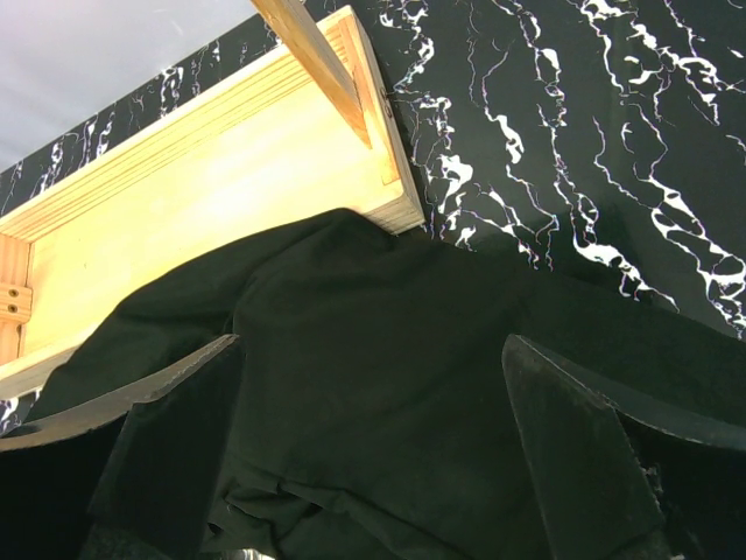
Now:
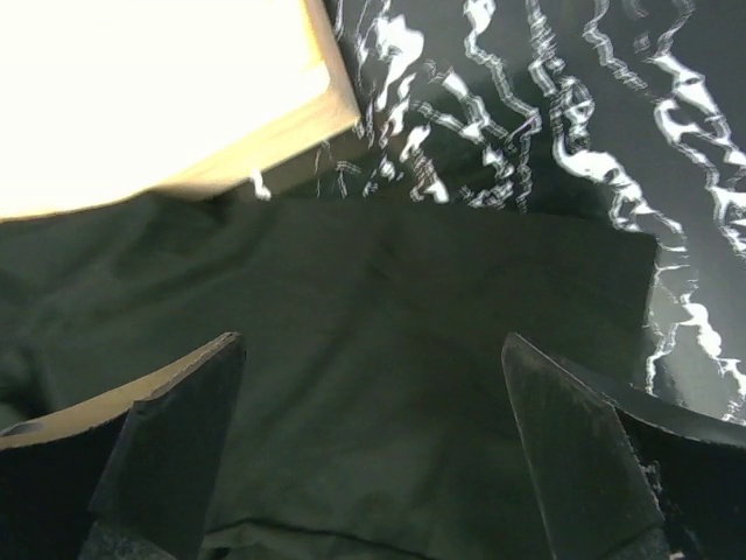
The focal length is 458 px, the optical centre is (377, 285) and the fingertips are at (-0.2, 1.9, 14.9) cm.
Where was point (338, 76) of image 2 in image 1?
[409, 189]
